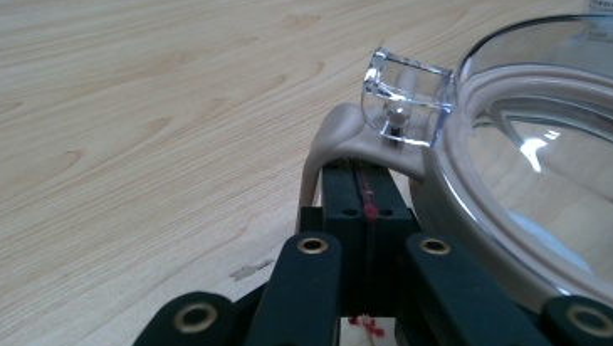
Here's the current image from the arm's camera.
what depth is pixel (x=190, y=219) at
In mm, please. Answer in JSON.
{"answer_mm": 173}
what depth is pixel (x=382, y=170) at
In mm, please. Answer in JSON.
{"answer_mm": 104}
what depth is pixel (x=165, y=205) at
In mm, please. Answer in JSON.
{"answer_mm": 177}
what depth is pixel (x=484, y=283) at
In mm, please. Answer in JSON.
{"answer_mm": 60}
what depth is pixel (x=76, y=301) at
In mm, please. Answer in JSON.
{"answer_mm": 145}
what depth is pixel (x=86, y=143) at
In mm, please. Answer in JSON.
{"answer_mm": 203}
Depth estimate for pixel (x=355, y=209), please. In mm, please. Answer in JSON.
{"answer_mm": 85}
